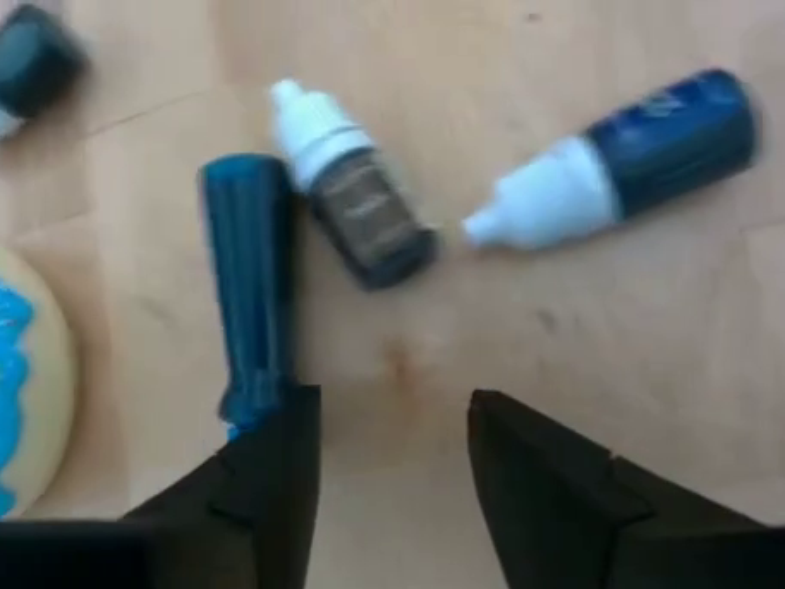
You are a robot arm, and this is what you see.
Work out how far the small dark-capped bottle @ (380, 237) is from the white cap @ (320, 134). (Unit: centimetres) From the small dark-capped bottle @ (380, 237) to the white cap @ (320, 134) it is 2.7 centimetres.
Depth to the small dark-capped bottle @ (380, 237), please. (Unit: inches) The small dark-capped bottle @ (380, 237) appears at a camera distance of 4.5 inches.
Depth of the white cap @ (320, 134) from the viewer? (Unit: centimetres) The white cap @ (320, 134) is at a depth of 12.0 centimetres.
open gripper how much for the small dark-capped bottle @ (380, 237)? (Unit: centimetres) The true width of the small dark-capped bottle @ (380, 237) is 1.7 centimetres.
